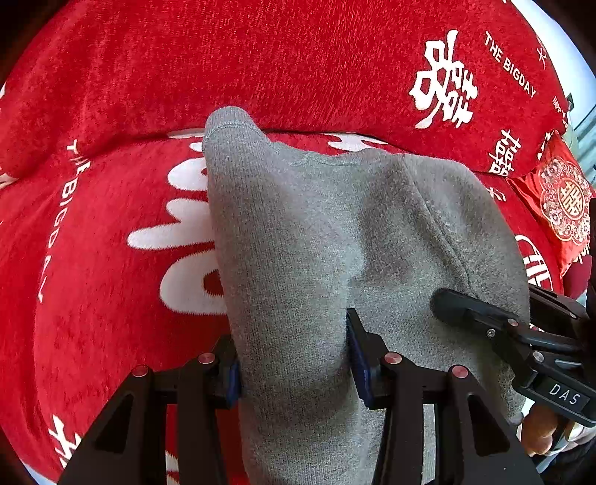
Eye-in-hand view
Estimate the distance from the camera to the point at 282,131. 29.8 cm
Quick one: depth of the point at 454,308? 10.4 cm
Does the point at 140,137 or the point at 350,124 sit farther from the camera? the point at 350,124
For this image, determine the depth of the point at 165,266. 17.5 cm
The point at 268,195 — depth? 11.0 cm
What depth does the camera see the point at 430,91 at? 24.6 cm
